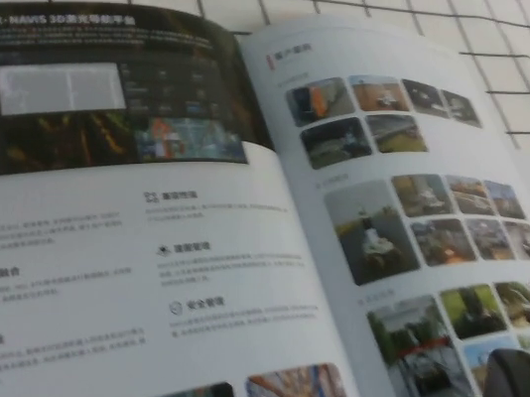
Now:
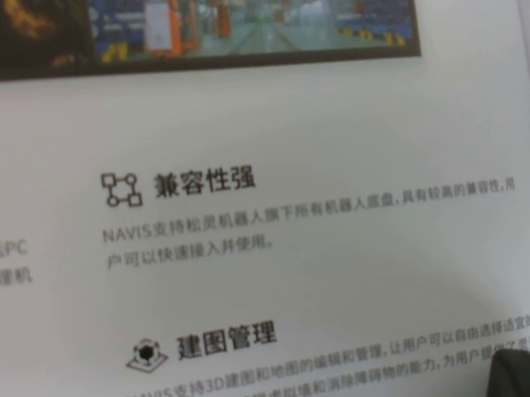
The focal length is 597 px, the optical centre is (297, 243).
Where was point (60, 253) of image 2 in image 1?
[131, 217]
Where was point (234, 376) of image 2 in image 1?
[195, 259]
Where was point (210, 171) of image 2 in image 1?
[181, 192]
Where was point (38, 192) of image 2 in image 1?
[123, 198]
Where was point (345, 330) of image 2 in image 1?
[236, 245]
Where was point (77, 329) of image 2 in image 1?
[138, 241]
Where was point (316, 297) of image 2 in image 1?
[223, 234]
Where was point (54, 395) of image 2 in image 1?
[132, 261]
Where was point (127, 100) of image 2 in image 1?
[151, 171]
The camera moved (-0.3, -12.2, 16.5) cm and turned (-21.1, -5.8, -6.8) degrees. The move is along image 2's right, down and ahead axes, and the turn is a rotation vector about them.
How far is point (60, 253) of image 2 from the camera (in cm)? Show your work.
In image 1: (131, 217)
Lens distortion: small
With the camera's turn undone = (131, 217) rotated by (21.1, 5.8, 6.8) degrees = (201, -32)
Parallax in y = -32 - 253 = -285 px
Pixels from centre = -32 - 243 = -275 px
Depth = (focal length * move down - pixels from centre * move ahead) / parallax = (597 * (-12.2) - (-275) * 16.5) / (-285) = (-7283.4 - (-4537.5)) / (-285) = -2745.9 / (-285) = 9.6 cm
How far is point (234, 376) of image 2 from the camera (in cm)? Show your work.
In image 1: (195, 259)
Lens distortion: small
With the camera's turn undone = (195, 259) rotated by (21.1, 5.8, 6.8) degrees = (265, 23)
Parallax in y = 23 - 376 = -353 px
Pixels from centre = 23 - 243 = -220 px
Depth = (focal length * move down - pixels from centre * move ahead) / parallax = (597 * (-12.2) - (-220) * 16.5) / (-353) = (-7283.4 - (-3630)) / (-353) = -3653.4 / (-353) = 10.3 cm
